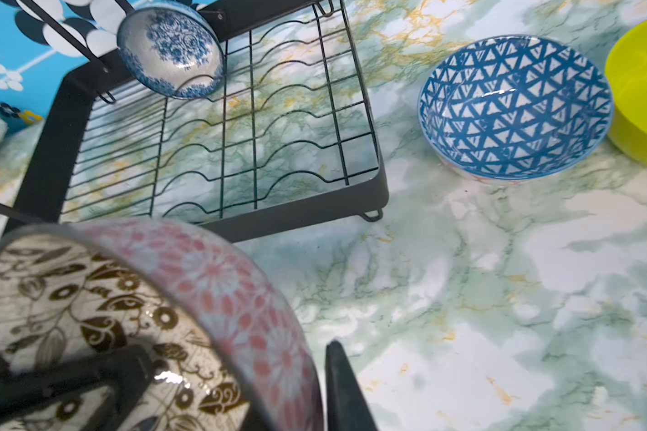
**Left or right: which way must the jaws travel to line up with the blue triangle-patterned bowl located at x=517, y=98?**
Right, no doubt.

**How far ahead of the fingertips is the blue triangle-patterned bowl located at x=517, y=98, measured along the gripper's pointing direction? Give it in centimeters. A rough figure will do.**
Around 20 cm forward.

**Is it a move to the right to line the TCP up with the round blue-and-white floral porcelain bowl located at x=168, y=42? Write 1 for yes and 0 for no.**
0

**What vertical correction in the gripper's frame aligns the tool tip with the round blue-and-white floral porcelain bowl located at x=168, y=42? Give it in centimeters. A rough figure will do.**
It's 7 cm up in the gripper's frame.

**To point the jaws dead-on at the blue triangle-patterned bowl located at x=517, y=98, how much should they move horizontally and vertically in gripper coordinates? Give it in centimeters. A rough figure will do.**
Move the gripper 18 cm right and 3 cm up.

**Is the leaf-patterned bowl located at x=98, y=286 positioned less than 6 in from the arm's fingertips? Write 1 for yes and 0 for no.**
1

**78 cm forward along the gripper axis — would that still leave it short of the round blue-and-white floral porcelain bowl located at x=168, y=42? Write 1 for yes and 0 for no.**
0

